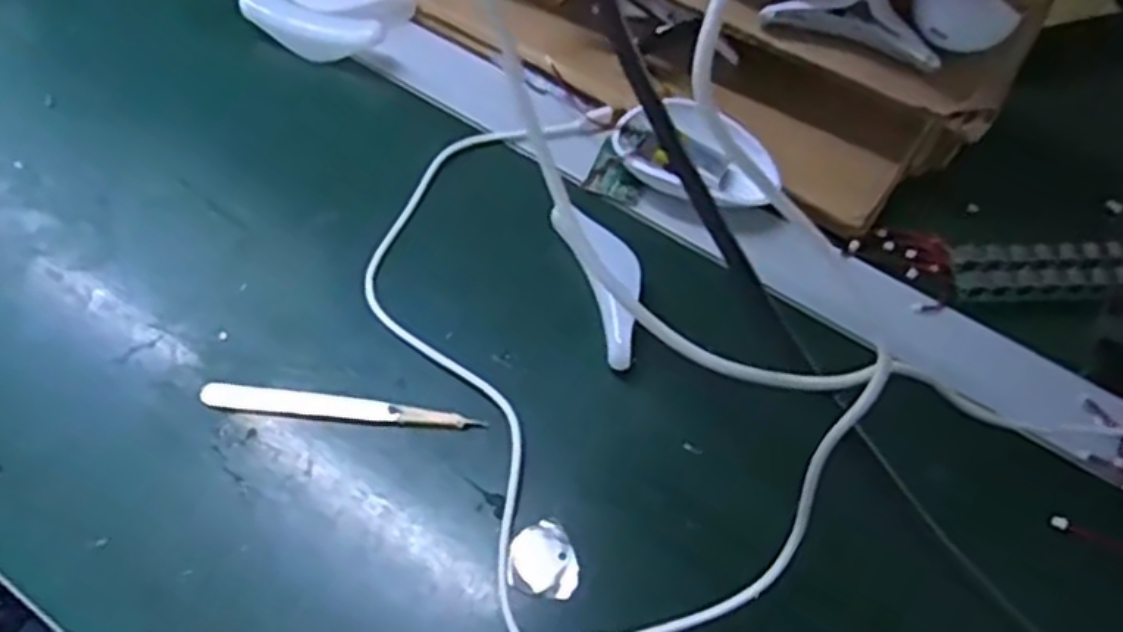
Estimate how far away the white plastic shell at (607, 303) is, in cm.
42.4
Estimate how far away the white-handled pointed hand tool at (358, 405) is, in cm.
40.4
